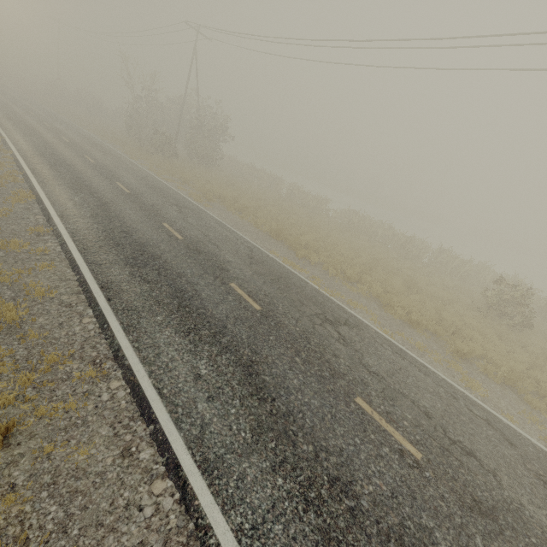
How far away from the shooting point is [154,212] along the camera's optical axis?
12.7m

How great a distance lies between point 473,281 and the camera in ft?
65.9

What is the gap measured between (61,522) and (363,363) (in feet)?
21.1

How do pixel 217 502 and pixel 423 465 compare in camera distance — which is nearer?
pixel 217 502

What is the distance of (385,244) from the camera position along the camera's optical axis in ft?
73.9

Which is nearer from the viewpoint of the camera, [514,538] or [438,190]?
[514,538]

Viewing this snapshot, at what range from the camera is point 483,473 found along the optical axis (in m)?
5.36

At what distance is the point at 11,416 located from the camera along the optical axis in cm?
409

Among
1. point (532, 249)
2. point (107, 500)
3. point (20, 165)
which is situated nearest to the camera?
point (107, 500)

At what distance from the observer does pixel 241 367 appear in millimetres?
5961

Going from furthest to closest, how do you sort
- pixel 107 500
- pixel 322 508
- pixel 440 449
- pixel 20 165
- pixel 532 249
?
pixel 532 249 > pixel 20 165 > pixel 440 449 > pixel 322 508 > pixel 107 500

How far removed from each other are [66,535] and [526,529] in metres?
6.96

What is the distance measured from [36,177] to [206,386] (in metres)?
13.7

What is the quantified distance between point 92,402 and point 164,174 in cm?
2053

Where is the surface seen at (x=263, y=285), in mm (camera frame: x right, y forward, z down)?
(-345, 9594, 405)

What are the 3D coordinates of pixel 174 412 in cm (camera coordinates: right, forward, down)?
(-170, 471, 239)

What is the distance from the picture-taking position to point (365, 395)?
20.6 feet

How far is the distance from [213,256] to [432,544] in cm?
912

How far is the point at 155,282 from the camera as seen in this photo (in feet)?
25.8

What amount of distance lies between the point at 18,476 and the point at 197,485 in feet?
7.45

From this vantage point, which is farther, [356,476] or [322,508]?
[356,476]

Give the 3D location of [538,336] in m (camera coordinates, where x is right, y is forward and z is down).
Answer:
(12.83, 13.23, 3.04)

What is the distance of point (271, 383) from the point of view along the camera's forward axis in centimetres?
579
